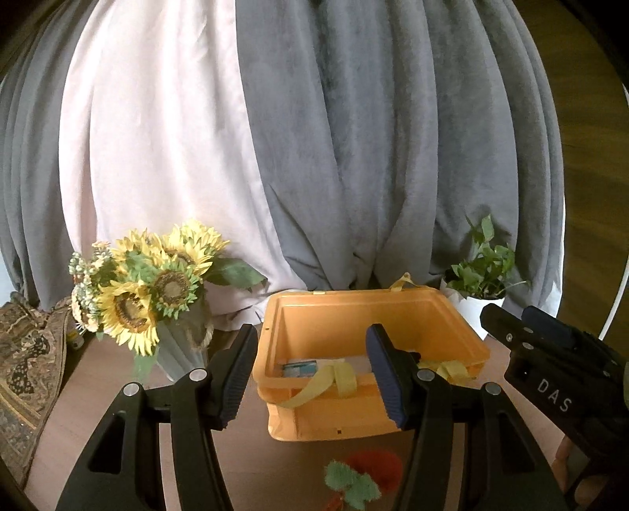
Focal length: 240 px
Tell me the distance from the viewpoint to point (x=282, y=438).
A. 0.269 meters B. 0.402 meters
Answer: A
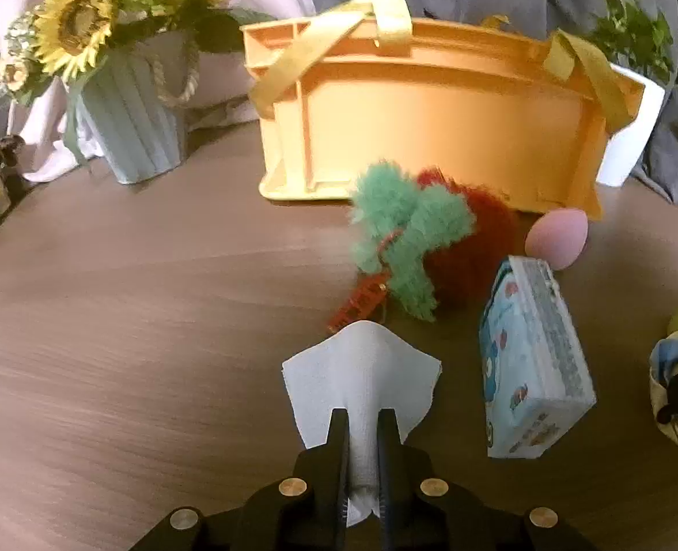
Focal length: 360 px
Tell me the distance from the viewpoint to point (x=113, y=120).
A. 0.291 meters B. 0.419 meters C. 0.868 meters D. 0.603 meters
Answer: A
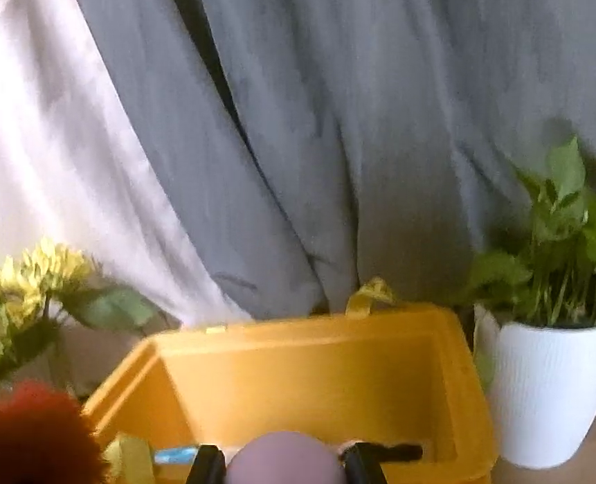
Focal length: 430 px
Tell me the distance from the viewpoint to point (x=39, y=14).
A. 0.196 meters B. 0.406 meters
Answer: B
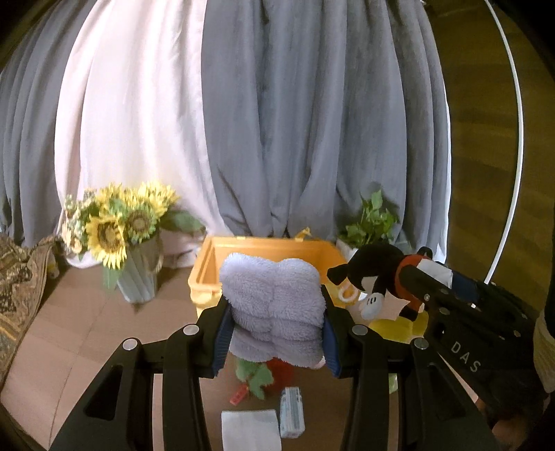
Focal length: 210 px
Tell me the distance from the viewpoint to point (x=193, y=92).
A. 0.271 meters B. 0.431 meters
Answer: B
